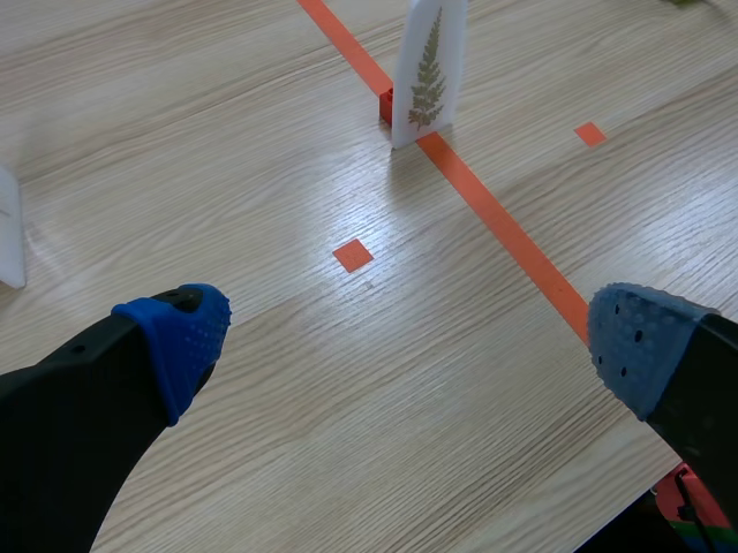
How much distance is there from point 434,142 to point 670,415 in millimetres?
281

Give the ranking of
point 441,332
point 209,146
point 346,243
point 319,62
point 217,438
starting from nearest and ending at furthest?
point 217,438
point 441,332
point 346,243
point 209,146
point 319,62

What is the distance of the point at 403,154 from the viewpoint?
12.94 inches

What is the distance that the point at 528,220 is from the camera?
309 millimetres

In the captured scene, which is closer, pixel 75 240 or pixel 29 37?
pixel 75 240

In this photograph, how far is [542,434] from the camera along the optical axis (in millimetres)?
254

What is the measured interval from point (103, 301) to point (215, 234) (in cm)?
8.0

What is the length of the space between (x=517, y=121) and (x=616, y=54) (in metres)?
0.117

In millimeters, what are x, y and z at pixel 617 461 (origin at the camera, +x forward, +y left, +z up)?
(250, -136, -98)

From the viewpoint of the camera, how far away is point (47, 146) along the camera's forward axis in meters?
0.326

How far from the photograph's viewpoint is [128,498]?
9.33 inches

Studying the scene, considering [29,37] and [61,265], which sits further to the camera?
[29,37]

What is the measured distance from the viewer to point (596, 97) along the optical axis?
35.3 centimetres

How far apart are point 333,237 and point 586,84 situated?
241mm

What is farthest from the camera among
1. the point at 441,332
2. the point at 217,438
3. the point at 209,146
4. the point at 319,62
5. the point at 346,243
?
the point at 319,62

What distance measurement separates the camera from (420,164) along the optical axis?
326mm

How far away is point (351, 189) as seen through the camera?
316 millimetres

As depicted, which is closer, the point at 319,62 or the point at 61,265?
the point at 61,265

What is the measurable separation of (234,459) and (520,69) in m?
0.352

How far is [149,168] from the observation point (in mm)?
320

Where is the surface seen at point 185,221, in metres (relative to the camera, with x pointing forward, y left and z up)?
(0.304, 0.126, 0.042)

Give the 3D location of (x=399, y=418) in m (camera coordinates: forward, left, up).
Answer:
(0.257, -0.015, -0.076)

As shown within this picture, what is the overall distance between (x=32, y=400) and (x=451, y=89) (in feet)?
1.006
